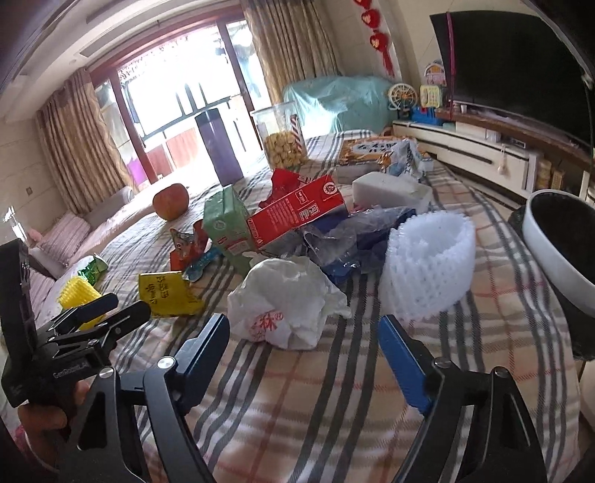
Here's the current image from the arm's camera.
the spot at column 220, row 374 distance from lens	15cm
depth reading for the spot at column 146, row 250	36cm
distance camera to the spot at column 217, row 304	22cm
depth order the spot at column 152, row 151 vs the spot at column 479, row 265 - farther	The spot at column 152, row 151
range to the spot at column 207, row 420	12cm
